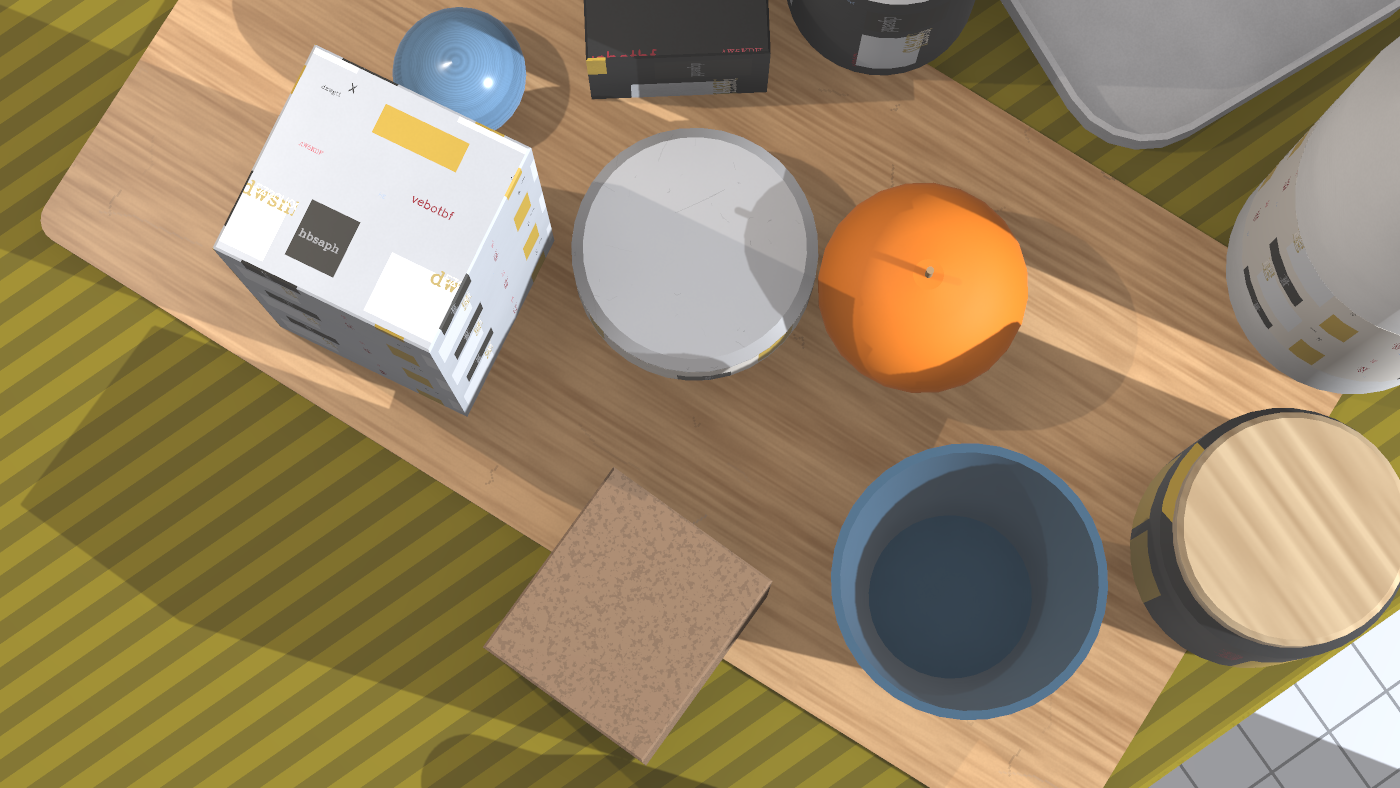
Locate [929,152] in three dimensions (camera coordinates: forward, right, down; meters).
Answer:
(1.337, 0.081, -0.085)

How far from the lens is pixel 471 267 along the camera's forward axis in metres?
1.141

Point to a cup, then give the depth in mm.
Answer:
(969, 581), 1317 mm

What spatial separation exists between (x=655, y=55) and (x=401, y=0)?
0.395 ft

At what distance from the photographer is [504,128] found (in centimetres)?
133.8

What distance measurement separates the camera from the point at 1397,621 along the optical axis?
6.464ft

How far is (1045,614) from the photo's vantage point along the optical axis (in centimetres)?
129.3

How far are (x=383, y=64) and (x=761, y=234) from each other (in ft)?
0.501

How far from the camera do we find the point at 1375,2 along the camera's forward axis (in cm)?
134.3

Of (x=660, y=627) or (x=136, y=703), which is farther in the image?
(x=136, y=703)

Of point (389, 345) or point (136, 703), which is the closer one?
point (389, 345)

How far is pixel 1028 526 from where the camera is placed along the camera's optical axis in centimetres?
128.6

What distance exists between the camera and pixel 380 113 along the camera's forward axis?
3.758ft

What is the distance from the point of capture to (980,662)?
4.310 feet

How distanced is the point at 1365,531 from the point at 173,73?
448 mm

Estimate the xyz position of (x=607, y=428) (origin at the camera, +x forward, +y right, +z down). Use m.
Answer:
(1.327, -0.032, 0.012)

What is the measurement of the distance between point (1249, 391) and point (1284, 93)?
108 millimetres

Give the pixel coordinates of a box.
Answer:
(390,230)
